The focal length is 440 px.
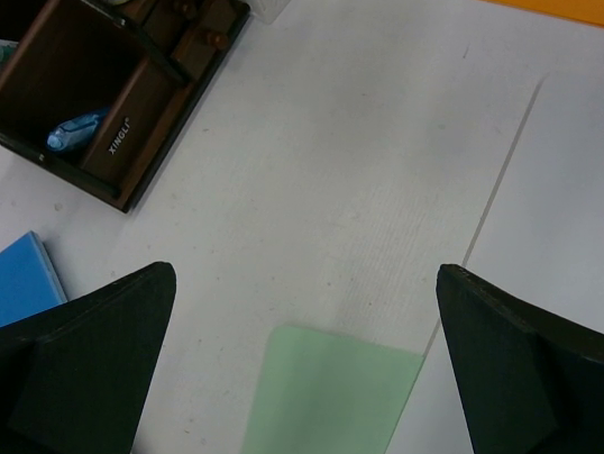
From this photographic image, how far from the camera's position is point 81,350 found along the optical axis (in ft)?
0.32

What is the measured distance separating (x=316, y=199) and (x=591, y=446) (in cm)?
26.2

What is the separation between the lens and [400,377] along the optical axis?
27.4 cm

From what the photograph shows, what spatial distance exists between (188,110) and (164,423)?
0.768 feet

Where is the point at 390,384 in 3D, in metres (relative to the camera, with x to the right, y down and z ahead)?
(0.056, 0.099, 0.274)

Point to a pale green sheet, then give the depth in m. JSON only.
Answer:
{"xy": [319, 415], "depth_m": 0.279}

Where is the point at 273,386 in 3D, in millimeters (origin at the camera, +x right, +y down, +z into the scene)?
(-19, 105, 291)

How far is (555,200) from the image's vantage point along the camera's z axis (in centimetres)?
27.7

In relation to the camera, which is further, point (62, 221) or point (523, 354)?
point (62, 221)

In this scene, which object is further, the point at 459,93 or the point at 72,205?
the point at 72,205

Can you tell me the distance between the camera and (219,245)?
328 mm

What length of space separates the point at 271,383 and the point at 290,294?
6.0cm

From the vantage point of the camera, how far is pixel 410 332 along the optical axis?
28.0 cm

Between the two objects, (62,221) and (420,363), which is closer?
(420,363)

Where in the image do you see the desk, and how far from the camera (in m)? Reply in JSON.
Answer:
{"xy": [330, 173], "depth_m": 0.321}

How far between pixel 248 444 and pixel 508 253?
0.682 ft

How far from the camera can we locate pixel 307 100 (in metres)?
0.34

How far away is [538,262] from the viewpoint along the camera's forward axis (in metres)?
0.27

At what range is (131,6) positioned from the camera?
290 millimetres
